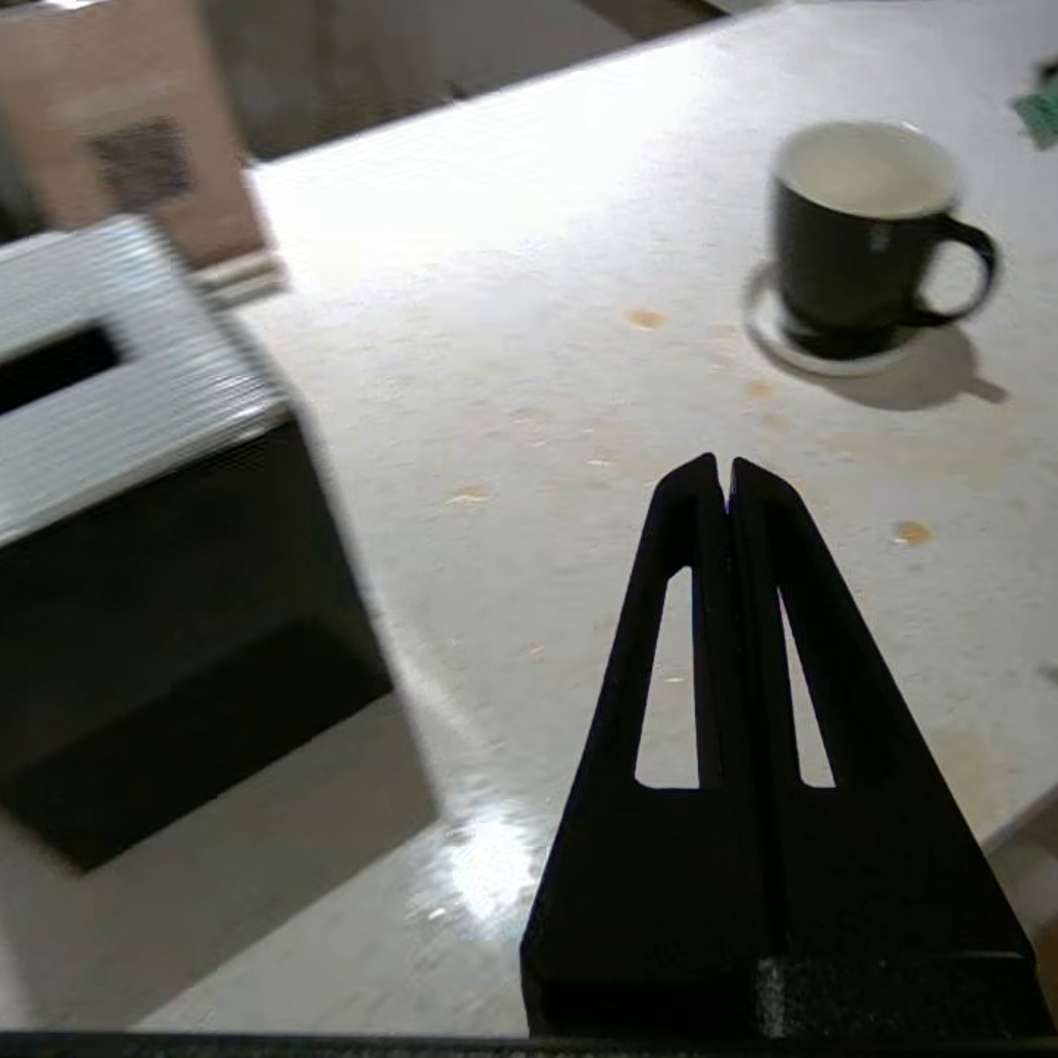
[request] Width across the cup, please. Round it.
[reply] around 10 cm
[request] What's the depth to the cup? Round it.
[reply] around 47 cm
